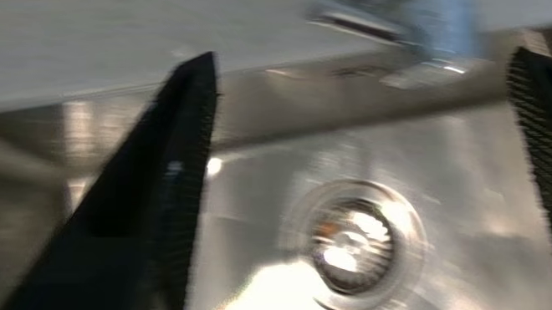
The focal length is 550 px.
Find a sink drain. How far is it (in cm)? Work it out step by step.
Position in the image: (354, 229)
Edges: (326, 185), (389, 299)
Apparent span = sqrt((389 - 326)^2 + (299 - 185)^2) = 130 px
Actual span: about 12.2 cm
Distance = focal length * actual span / apparent span = 550 * 12.2 / 130 = 51.6 cm
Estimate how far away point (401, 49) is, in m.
0.263
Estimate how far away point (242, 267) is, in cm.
49.9
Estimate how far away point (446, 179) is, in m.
0.544
